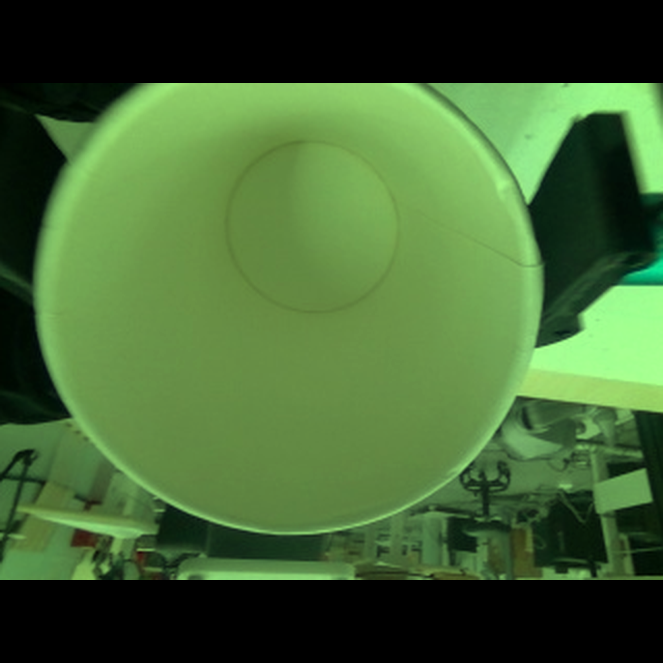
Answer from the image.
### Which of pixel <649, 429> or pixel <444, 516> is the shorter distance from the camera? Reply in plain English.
I'd say pixel <649, 429>.

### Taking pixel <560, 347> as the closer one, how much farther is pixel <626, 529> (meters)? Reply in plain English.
By about 1.949 meters.

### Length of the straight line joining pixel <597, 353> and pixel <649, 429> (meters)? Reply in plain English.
approx 0.948 meters

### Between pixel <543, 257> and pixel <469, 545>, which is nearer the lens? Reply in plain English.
pixel <543, 257>

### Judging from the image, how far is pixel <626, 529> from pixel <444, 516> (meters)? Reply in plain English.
My estimate is 2.185 meters.

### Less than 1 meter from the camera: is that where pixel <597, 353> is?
Yes

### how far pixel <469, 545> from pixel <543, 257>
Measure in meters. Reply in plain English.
They're about 4.679 meters apart.

